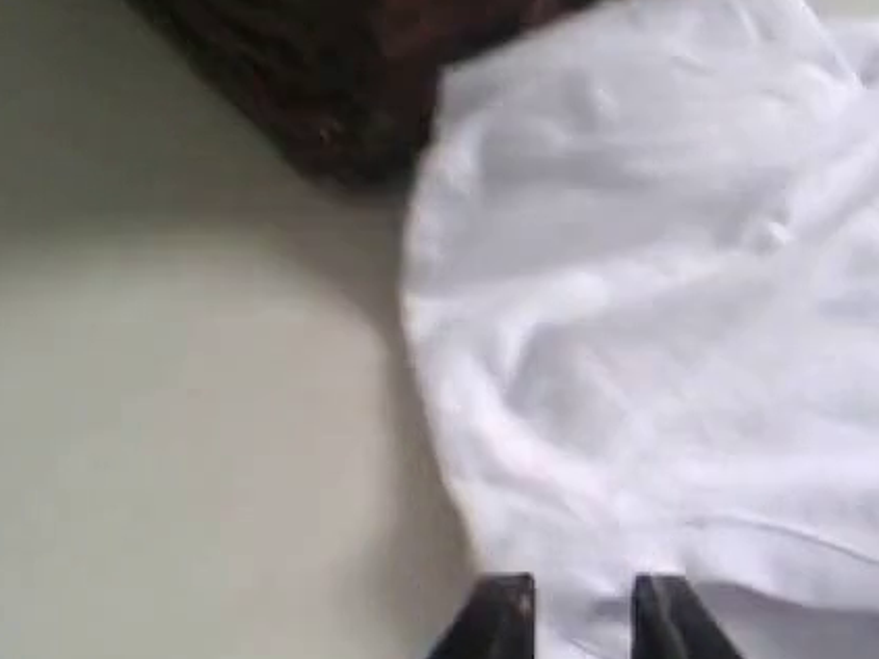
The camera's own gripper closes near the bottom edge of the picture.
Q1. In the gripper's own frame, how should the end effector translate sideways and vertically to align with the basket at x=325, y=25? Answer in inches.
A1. 2.8 in to the left and 2.5 in up

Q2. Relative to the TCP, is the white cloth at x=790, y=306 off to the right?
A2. yes

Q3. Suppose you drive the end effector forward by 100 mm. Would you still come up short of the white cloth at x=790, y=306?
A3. yes

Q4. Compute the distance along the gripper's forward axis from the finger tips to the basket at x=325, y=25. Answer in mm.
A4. 191 mm

